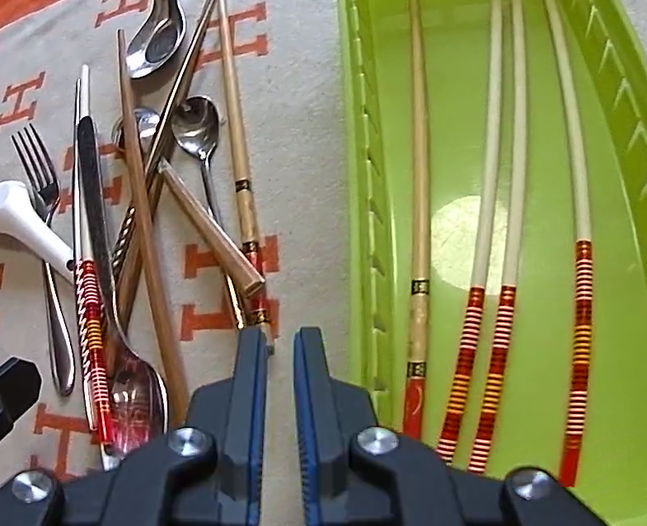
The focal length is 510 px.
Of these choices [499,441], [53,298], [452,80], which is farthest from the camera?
[53,298]

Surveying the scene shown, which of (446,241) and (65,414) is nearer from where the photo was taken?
(446,241)

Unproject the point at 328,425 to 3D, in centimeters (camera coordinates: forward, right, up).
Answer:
(8.8, 0.1, -2.9)

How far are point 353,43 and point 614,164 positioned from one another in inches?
4.79

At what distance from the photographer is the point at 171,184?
0.232 meters

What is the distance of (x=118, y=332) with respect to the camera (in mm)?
214

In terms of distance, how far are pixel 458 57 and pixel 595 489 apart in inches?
7.67

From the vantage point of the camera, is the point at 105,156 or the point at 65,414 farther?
the point at 105,156

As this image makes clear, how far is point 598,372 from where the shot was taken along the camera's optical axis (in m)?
0.164

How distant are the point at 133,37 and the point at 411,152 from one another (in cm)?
19.6

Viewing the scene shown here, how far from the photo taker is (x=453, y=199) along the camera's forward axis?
200 millimetres

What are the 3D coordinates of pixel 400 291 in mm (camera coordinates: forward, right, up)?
(194, 30, -11)

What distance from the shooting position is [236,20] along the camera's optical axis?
268 millimetres

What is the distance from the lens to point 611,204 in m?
0.180

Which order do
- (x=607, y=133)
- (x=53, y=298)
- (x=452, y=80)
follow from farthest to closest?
(x=53, y=298) → (x=452, y=80) → (x=607, y=133)

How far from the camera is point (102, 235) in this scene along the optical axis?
9.12 inches

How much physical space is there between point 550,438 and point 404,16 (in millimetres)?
207

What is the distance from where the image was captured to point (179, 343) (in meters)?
0.214

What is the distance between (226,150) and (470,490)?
20.1 centimetres

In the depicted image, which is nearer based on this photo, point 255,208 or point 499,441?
point 499,441

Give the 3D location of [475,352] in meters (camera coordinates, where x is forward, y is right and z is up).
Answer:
(0.178, 0.056, -0.033)

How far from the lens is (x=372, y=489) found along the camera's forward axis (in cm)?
7.8

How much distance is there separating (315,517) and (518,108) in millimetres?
184
